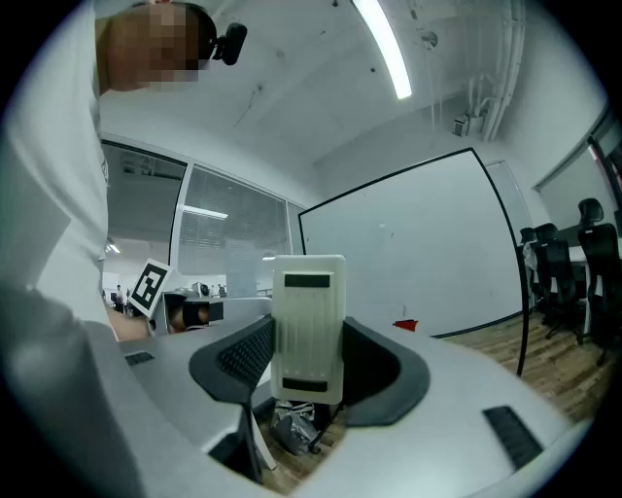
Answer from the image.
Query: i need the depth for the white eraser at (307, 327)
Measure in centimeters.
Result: 8.8cm
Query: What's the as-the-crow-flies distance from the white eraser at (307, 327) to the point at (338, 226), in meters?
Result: 0.829m
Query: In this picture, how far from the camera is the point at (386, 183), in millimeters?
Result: 738mm
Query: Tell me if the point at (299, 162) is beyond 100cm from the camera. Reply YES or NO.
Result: YES
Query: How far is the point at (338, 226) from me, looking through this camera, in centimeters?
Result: 88.0cm
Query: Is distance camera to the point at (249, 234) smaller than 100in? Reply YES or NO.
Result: YES
